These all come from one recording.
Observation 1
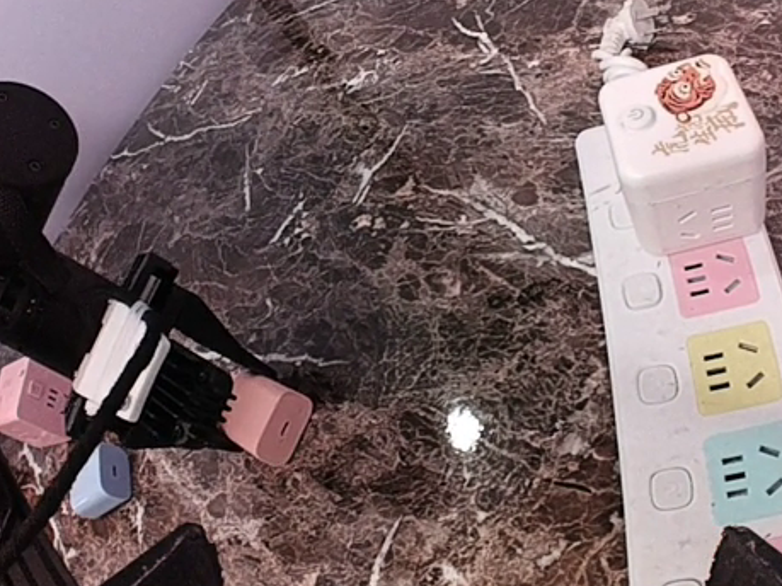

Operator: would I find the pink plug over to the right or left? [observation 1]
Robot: left
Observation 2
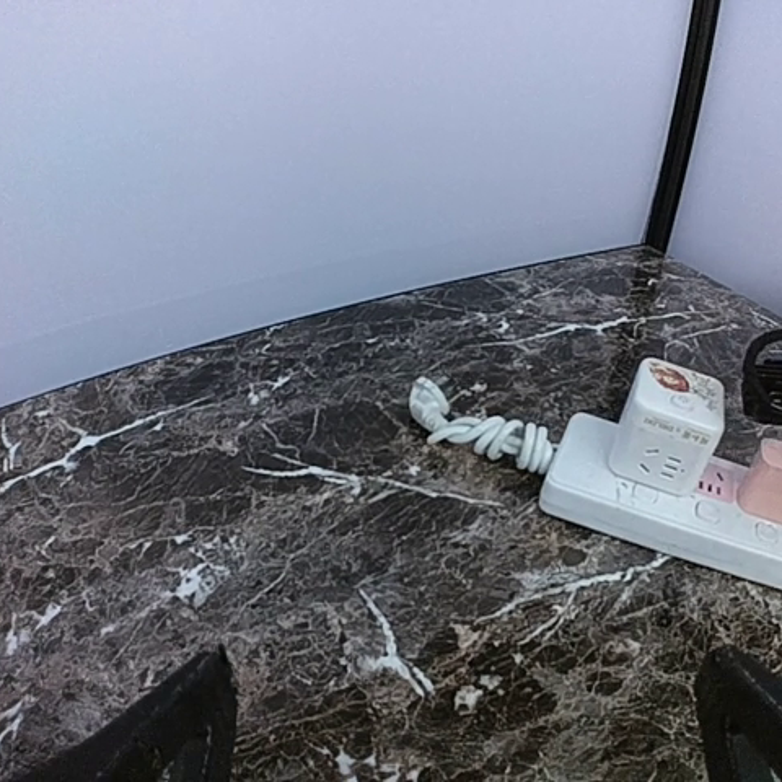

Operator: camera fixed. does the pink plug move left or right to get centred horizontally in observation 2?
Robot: left
